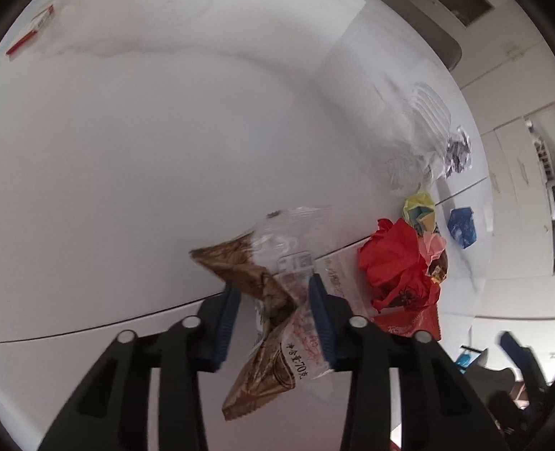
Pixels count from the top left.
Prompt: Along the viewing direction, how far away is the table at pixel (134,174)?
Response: Approximately 114 mm

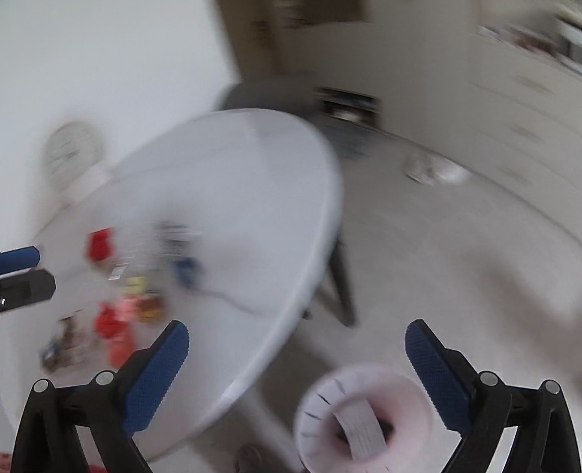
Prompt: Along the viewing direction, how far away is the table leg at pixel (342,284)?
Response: Approximately 771 mm

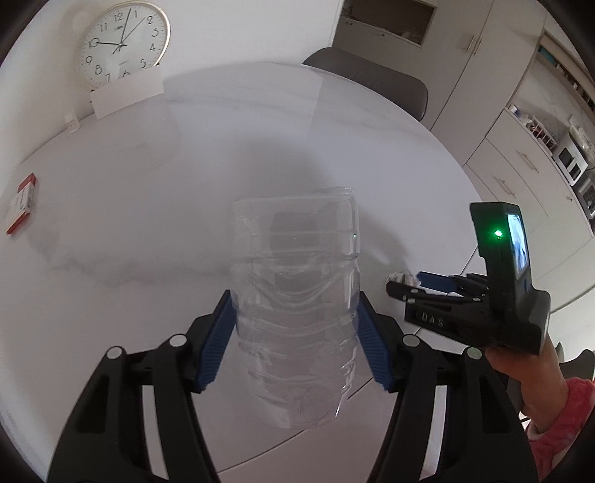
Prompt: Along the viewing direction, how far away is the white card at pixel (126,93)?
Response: Approximately 349 mm

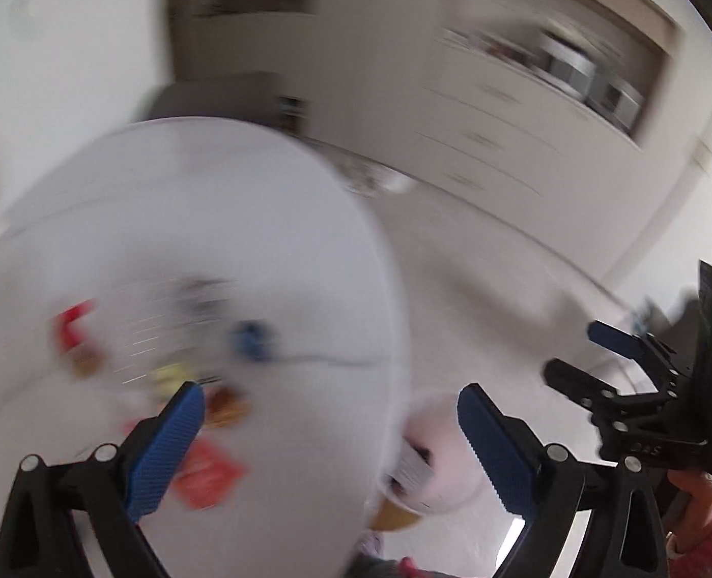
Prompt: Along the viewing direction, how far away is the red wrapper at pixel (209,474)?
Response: Approximately 227 mm

